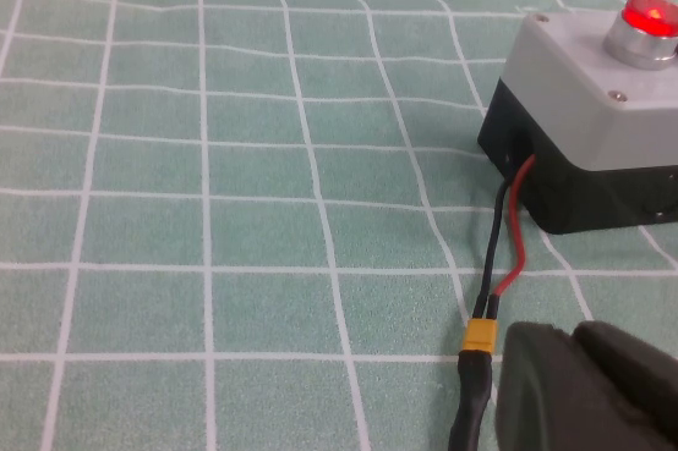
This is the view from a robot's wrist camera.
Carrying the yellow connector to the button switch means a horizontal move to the right in the frame.
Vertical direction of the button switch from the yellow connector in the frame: up
